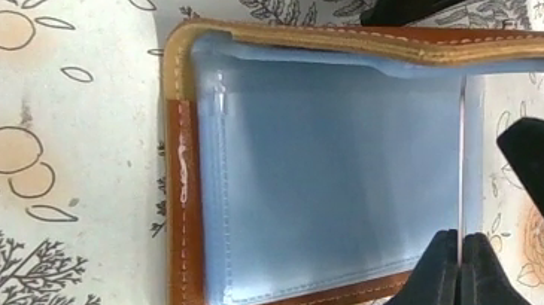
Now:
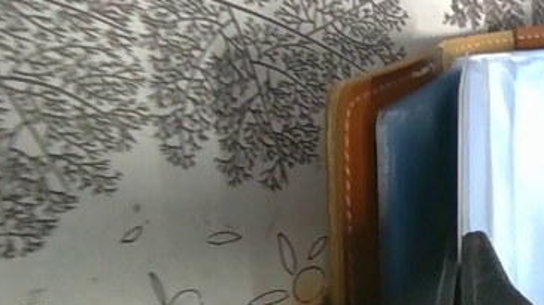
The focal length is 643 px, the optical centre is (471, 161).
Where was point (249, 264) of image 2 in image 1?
out of view
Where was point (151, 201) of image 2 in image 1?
out of view
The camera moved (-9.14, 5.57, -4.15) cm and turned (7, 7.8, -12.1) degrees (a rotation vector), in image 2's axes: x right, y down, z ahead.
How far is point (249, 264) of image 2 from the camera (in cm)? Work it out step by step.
In image 1: out of view, so can't triangulate
Depth ≈ 13.9 cm
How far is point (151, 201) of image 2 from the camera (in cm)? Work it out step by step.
In image 1: out of view, so can't triangulate
Depth ≈ 11.9 cm
